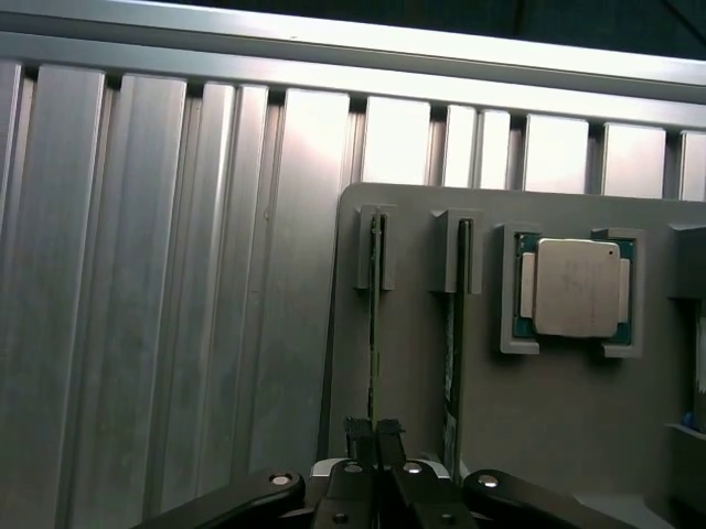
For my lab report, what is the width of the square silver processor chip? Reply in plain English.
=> Close to 0.04m.
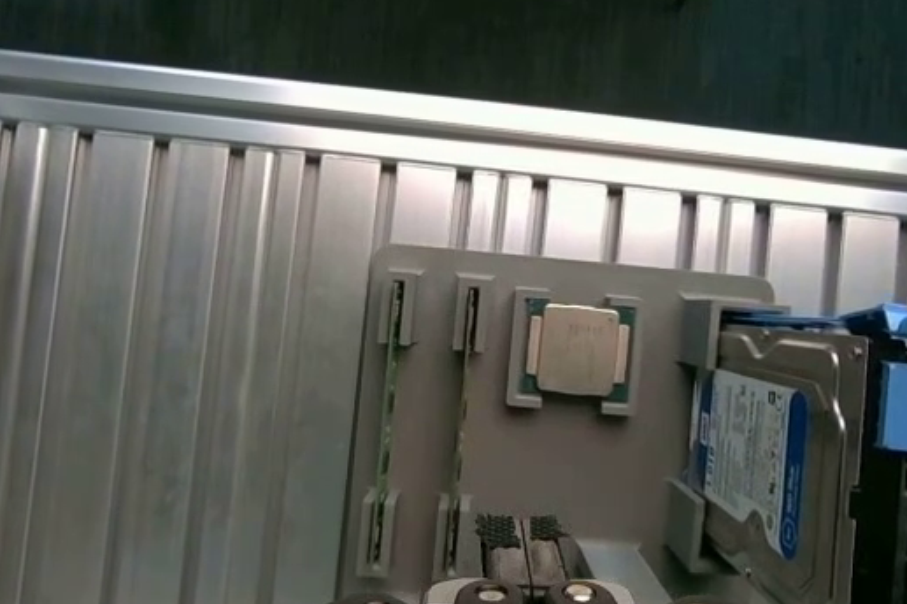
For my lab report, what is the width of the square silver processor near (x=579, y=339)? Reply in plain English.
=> Close to 0.04m.
